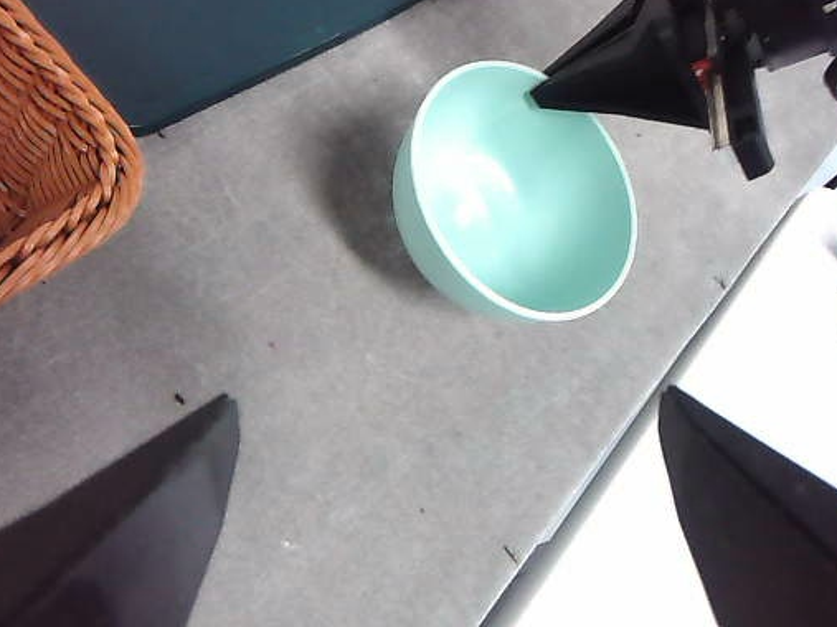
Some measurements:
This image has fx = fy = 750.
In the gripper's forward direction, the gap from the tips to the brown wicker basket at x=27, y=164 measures 17.7 centimetres.
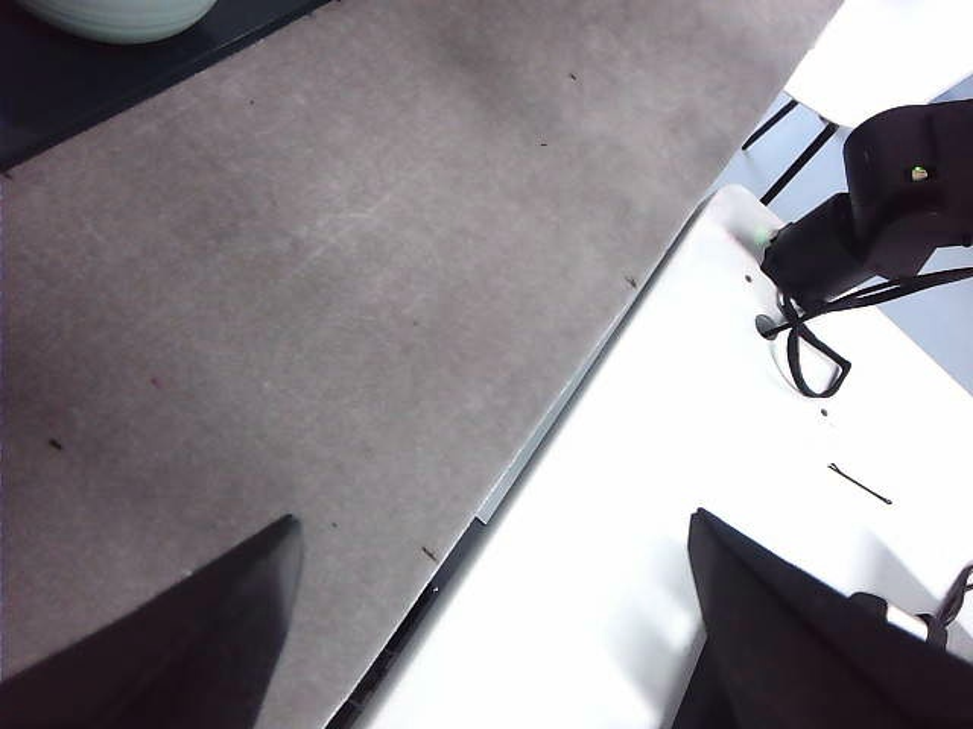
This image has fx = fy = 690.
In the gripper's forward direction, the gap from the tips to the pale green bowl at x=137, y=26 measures 23.7 centimetres.
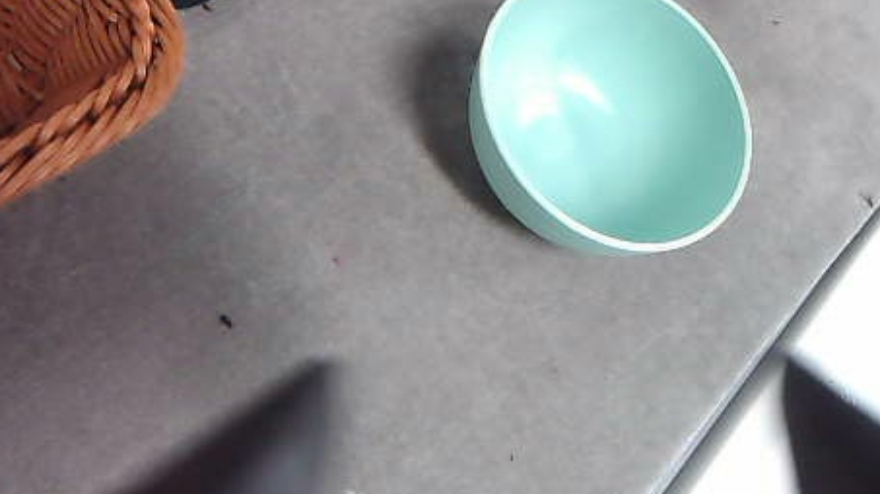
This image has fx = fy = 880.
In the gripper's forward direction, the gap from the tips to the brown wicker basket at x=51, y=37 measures 17.7 centimetres.
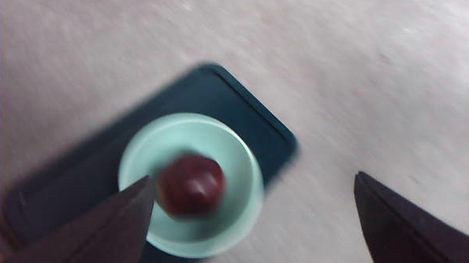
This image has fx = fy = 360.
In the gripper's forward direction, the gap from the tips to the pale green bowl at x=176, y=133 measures 22.0 centimetres.
